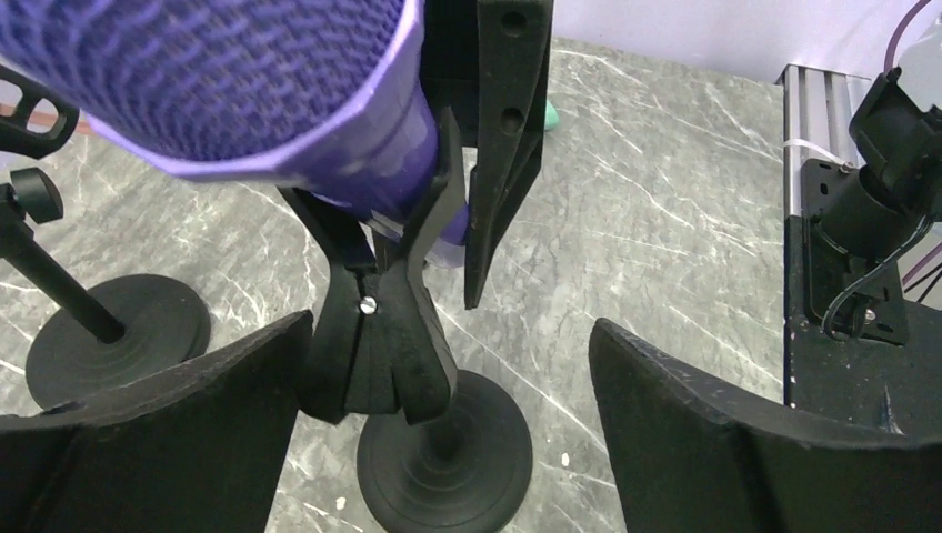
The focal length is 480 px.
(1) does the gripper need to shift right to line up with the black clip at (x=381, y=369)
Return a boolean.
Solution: false
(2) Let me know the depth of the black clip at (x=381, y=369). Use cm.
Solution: about 13.0 cm
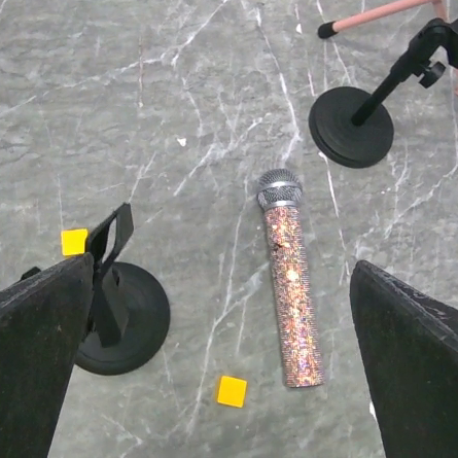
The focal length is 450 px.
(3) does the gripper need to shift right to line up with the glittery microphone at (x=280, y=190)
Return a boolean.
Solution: true
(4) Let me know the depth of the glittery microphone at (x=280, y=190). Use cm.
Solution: about 48.0 cm
